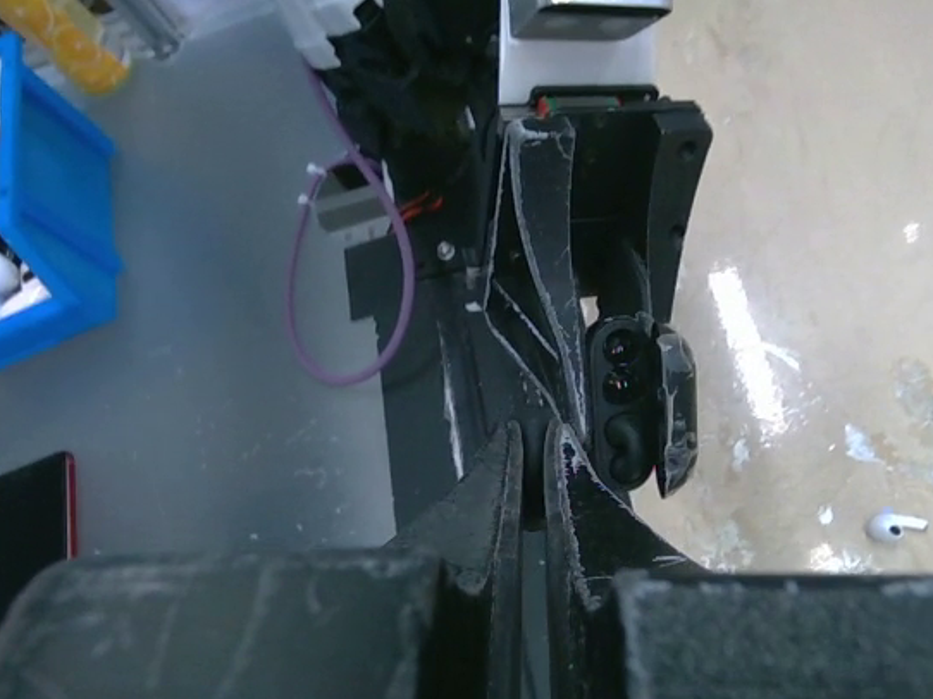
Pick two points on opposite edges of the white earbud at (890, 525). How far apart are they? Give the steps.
Actual size ~ 3.2 cm
Edge pixels: (866, 525), (926, 525)
Size in pixels = 926 - 866 = 60 px
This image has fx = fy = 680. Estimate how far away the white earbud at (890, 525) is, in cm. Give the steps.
Depth = focal length * actual size / size in pixels = 680 * 3.2 / 60 = 36.3 cm
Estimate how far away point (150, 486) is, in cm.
48.5
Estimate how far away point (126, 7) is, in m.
0.636
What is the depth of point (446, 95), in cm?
34.2
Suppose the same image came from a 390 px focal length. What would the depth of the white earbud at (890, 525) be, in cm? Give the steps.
Depth = focal length * actual size / size in pixels = 390 * 3.2 / 60 = 20.8 cm
